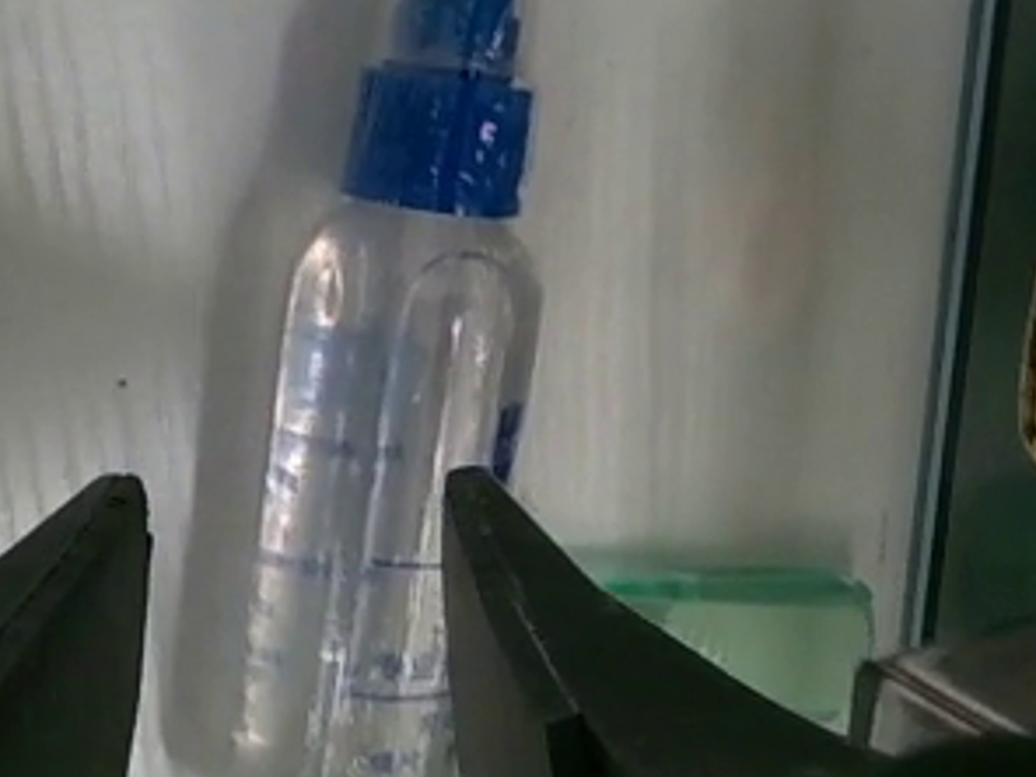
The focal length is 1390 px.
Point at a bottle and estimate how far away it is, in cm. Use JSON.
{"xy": [411, 337], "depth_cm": 16.7}
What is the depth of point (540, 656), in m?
0.092
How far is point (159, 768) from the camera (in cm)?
19.5
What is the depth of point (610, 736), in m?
0.077
